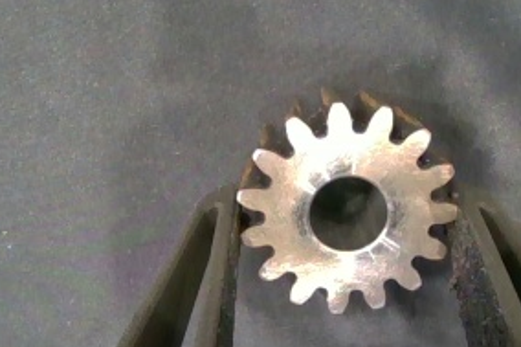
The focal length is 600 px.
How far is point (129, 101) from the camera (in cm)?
12.8
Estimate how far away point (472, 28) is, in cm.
12.5
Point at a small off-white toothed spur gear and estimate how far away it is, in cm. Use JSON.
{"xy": [349, 158], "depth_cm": 11.8}
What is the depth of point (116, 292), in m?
0.145
